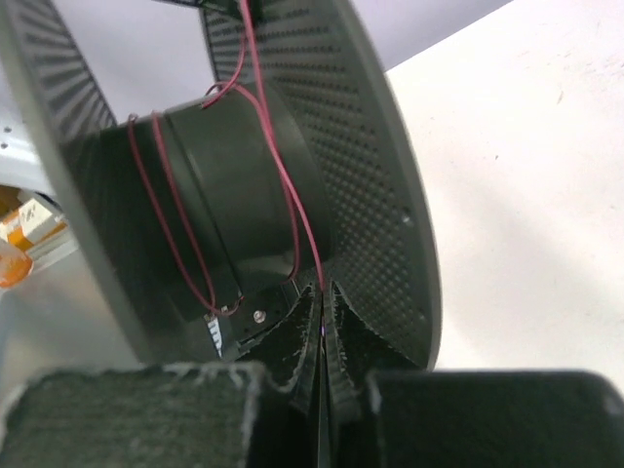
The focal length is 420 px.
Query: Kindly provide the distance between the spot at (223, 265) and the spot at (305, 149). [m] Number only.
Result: 0.050
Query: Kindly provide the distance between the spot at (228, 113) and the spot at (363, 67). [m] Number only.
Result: 0.066
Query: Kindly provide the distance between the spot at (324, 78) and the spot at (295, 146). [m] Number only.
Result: 0.034
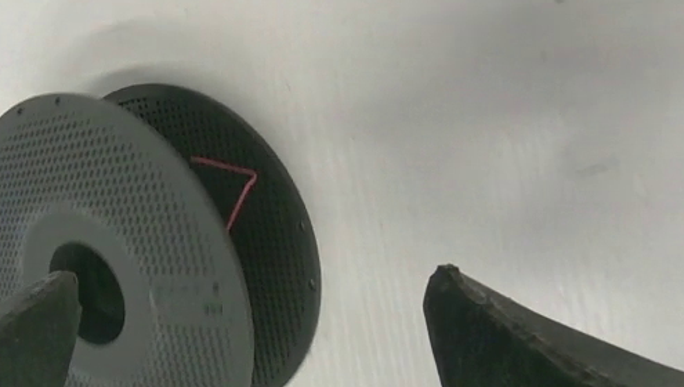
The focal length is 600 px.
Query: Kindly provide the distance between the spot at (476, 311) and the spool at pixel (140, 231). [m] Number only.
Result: 0.179
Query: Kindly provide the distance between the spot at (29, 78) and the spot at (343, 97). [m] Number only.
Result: 0.219
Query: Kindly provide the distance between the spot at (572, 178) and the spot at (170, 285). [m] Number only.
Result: 0.167
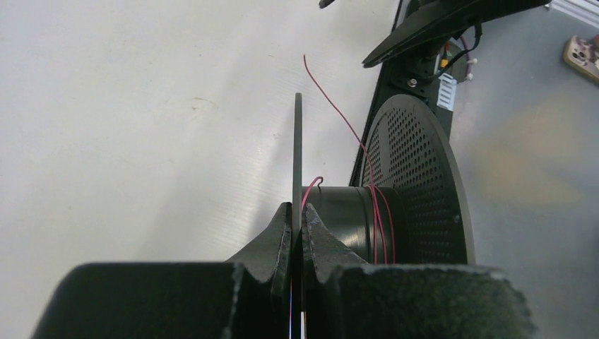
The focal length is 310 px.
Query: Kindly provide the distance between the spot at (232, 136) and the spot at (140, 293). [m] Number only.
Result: 0.392
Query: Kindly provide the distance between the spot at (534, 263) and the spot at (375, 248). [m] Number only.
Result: 0.431
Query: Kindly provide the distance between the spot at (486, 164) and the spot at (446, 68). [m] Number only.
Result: 0.174
